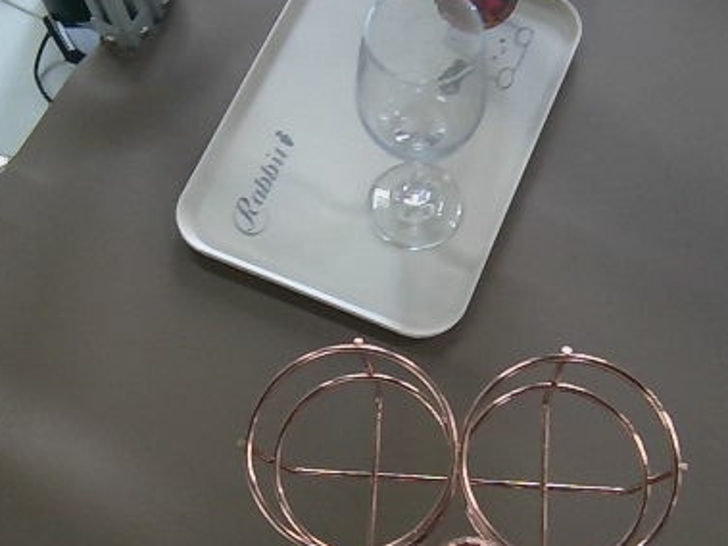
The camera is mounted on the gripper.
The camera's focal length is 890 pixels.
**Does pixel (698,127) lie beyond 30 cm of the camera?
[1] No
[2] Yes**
2

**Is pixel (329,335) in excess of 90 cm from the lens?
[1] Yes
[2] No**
2

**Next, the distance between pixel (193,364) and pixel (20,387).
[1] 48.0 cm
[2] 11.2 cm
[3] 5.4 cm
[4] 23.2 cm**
2

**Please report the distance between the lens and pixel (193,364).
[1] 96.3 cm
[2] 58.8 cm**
2

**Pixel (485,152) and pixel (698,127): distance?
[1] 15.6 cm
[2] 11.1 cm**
1

